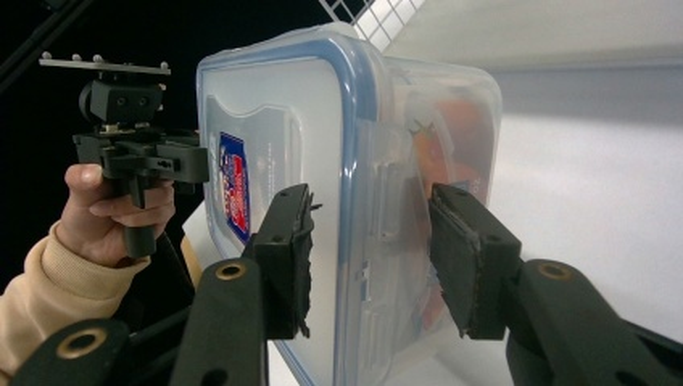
Question: Work out how far the spot at pixel (284,58) is from the camera's viewpoint. (in cm)
Answer: Estimated at 12.4 cm.

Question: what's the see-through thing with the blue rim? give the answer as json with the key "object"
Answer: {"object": "plastic food container"}

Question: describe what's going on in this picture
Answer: a clear plastic container with a blue seal and some orange-red things inside sits between the dark jaws of a gripper. on the left, a hand in a cream sleeve holds another black handheld device. the background is dark on the left and white on the right.

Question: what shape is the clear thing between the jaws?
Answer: it's a rectangular box with rounded corners.

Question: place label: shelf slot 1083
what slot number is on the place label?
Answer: the label says slot 1083.

